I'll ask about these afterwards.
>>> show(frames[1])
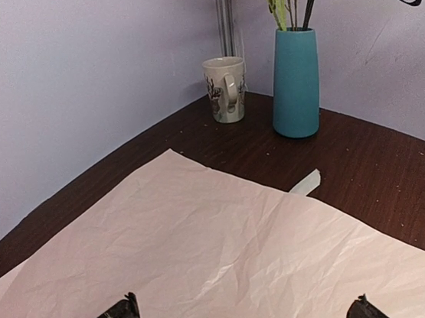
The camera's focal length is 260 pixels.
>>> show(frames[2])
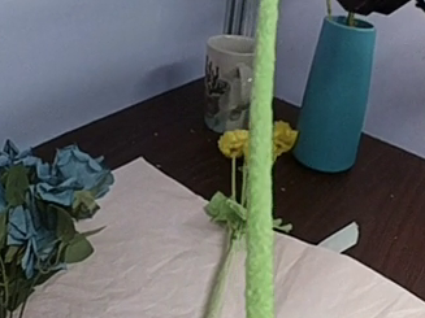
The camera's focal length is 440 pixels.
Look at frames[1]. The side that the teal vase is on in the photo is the right.
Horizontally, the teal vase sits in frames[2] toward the right.
